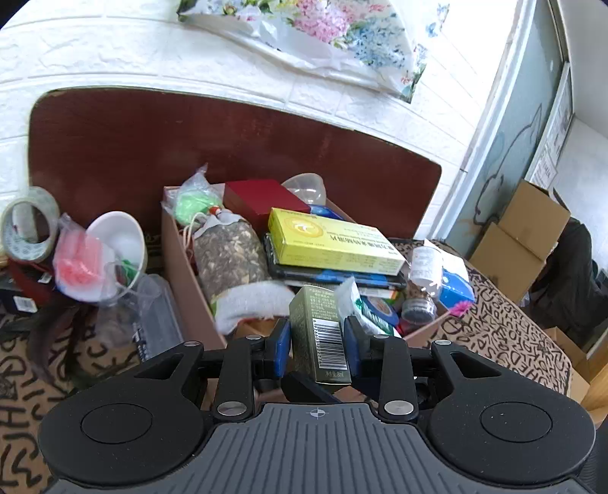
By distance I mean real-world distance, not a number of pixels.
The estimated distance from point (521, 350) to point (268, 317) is 23.5 inches.
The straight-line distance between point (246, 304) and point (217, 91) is 11.9 inches.
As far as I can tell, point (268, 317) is 8.9 inches from the camera.
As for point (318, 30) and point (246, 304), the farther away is point (318, 30).
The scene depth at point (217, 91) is 12.8 inches.
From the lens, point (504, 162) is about 40.1 inches away.
